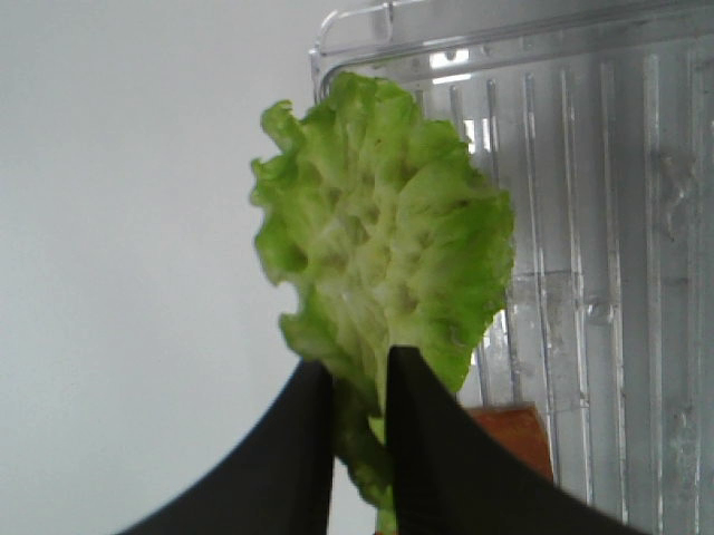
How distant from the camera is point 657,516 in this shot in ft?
0.627

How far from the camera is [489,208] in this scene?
171 millimetres

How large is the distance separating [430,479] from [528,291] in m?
0.122

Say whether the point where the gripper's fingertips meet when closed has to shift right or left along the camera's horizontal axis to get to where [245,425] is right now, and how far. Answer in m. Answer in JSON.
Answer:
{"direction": "left", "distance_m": 0.045}

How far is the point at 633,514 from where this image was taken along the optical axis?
193 mm

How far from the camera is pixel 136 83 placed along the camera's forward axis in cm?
20.1

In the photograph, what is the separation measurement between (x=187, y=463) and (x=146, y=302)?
0.076 meters

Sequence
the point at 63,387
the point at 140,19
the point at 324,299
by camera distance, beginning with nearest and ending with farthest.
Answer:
1. the point at 324,299
2. the point at 140,19
3. the point at 63,387

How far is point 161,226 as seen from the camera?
0.707 feet

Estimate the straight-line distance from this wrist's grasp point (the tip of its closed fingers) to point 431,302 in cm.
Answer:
6.0

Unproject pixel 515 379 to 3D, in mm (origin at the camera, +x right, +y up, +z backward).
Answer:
(56, -47, -192)

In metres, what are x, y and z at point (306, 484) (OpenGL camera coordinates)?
(-0.006, -0.031, -0.071)

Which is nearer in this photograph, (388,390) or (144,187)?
(388,390)

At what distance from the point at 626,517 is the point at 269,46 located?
204mm

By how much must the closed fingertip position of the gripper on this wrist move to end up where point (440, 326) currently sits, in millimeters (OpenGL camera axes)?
(27, 5, -56)

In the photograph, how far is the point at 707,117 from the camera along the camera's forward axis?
15.5 cm

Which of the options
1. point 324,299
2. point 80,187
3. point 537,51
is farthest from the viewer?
point 80,187

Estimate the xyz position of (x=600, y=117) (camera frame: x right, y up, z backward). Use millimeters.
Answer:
(72, 37, -163)

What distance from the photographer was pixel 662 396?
18.0 cm

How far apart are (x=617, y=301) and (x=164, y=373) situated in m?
0.178

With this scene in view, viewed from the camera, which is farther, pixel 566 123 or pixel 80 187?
pixel 80 187

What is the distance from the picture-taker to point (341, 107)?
13.8cm

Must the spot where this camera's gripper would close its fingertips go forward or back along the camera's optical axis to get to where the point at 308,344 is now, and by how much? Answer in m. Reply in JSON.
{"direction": "back", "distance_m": 0.022}

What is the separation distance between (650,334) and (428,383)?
0.110m

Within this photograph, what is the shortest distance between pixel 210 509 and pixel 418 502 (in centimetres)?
3.0

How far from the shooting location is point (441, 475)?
7.2 cm

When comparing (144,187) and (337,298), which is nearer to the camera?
(337,298)
